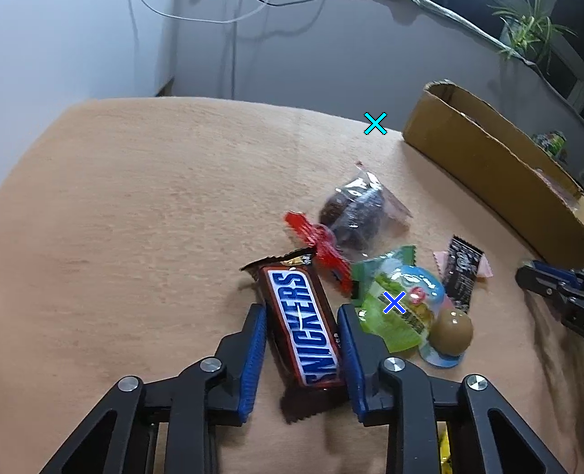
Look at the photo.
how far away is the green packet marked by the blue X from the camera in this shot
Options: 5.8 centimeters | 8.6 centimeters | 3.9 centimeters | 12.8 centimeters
12.8 centimeters
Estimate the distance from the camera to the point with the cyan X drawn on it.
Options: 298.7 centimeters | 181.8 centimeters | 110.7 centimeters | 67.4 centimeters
67.4 centimeters
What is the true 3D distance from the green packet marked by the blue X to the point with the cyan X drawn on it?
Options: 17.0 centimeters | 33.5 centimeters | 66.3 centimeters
66.3 centimeters
